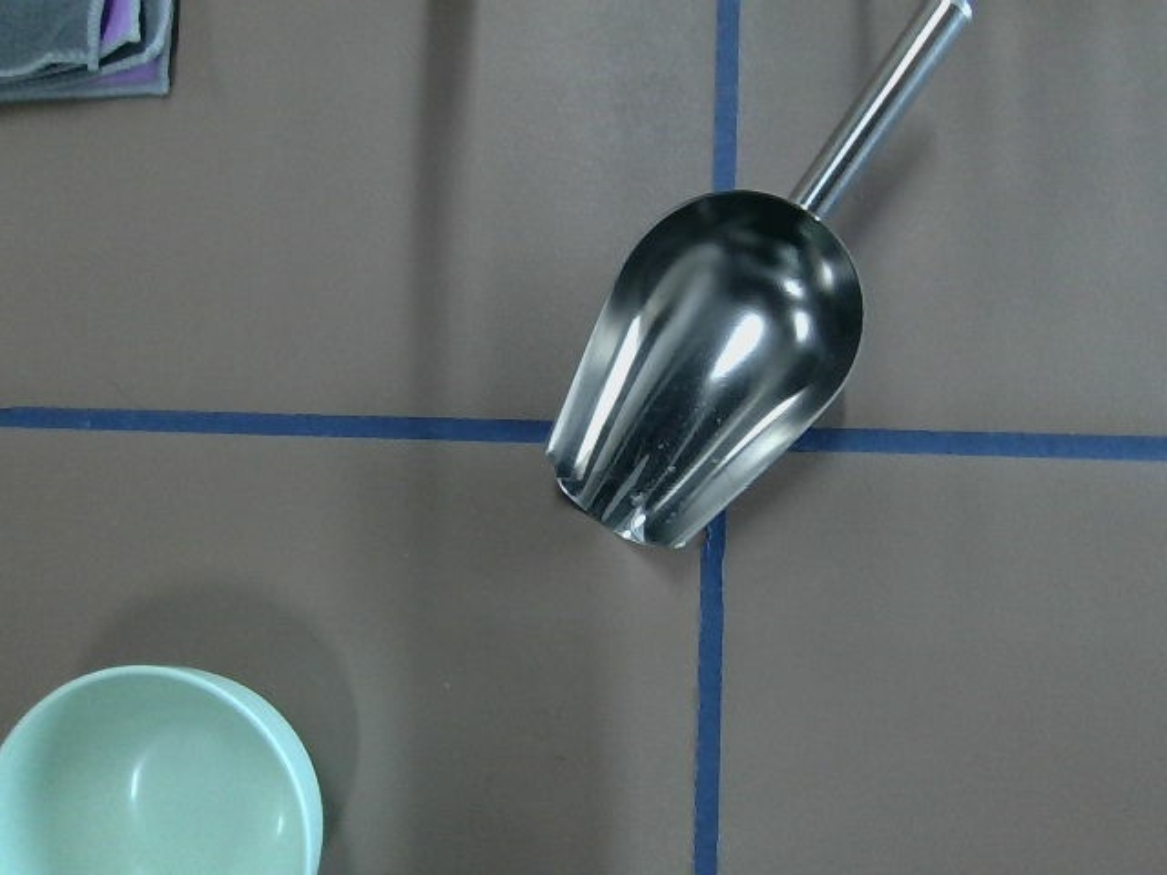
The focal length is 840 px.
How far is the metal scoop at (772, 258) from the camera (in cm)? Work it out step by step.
Real size ≈ 7.9 cm
Endpoints: (675, 212), (861, 300)
Size in pixels = √((861 - 675)² + (300 - 212)²) = 206 px
Distance from the camera = focal length × real size / size in pixels = 840 × 7.9 / 206 = 32.2 cm
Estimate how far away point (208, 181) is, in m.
0.397
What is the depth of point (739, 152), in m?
0.372
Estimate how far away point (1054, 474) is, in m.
0.349
